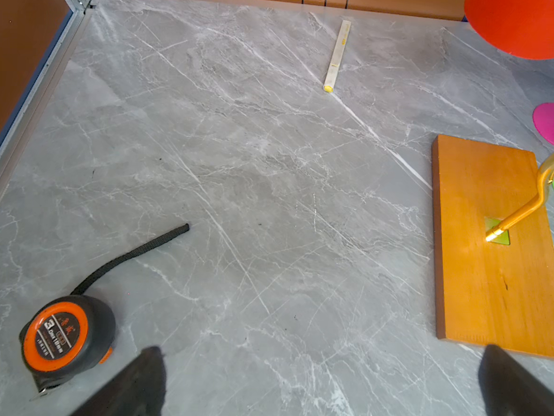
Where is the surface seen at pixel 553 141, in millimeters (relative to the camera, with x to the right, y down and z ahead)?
(365, -82, 365)

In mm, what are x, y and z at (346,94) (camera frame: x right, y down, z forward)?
(93, -141, 403)

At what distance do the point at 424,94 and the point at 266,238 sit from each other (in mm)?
281

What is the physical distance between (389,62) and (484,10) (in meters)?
0.253

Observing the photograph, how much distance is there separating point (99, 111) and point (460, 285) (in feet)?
1.411

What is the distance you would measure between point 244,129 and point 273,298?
18.6 cm

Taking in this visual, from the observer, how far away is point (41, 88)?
435mm

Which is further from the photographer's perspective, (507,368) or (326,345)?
(326,345)

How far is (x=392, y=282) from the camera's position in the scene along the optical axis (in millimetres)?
310

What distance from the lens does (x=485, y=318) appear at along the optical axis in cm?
27.3

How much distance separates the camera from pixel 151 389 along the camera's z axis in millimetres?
97

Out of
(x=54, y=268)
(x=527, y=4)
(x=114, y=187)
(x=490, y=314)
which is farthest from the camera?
(x=114, y=187)

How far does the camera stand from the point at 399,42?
1.443 ft

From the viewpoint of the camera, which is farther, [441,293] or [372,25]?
[372,25]

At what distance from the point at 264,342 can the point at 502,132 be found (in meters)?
0.375

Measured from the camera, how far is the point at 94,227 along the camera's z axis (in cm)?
34.4

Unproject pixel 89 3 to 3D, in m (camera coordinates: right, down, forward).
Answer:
(-0.266, -0.278, 0.484)

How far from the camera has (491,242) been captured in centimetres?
29.9

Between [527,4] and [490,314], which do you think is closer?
[527,4]

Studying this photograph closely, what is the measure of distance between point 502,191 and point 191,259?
0.337 m

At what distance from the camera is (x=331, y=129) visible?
38.2 centimetres

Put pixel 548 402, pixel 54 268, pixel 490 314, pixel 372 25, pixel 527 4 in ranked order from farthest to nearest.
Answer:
pixel 372 25, pixel 54 268, pixel 490 314, pixel 527 4, pixel 548 402

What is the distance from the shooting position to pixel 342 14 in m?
0.465
